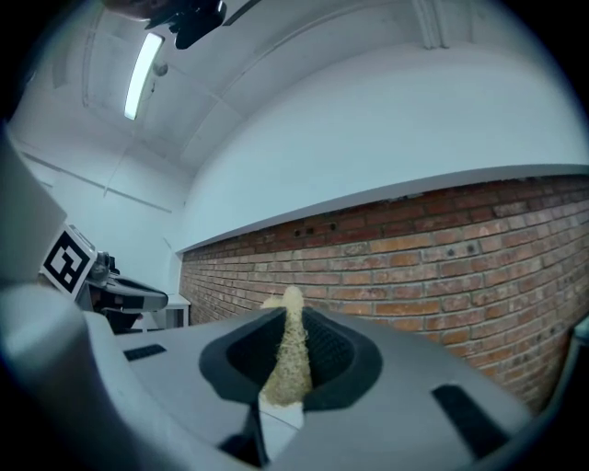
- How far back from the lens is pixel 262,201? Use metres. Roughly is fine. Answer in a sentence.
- Its depth is about 0.73 meters.
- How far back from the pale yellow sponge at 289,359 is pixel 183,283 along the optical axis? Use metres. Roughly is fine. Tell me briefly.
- By about 1.53 meters.
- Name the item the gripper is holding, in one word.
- Sponge
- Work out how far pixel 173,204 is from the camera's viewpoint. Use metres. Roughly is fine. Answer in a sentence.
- The camera is 1.95 meters from pixel 173,204.
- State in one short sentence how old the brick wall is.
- I can't tell the wall's age from the photo.
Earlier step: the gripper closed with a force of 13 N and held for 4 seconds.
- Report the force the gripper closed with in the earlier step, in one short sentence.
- The gripper closed with a force of 13 N.
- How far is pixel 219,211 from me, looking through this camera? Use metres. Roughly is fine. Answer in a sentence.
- That's 1.03 meters.
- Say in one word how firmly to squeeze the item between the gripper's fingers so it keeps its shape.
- Gently
